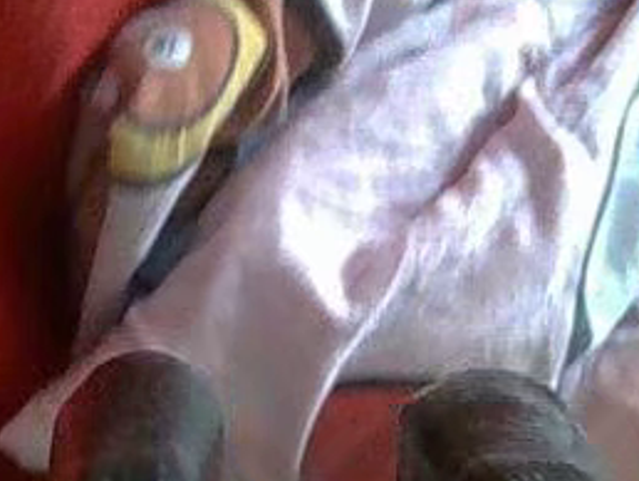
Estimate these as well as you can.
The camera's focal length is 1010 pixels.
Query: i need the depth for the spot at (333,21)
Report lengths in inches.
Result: Looks like 11.5 in.
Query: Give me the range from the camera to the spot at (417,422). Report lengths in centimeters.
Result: About 9.7 cm from the camera.
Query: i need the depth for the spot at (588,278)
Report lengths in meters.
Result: It's about 0.303 m away.
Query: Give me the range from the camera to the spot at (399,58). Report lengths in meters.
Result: 0.315 m or so.
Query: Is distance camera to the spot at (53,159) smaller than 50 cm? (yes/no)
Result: yes
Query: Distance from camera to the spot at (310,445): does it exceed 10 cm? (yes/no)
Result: yes
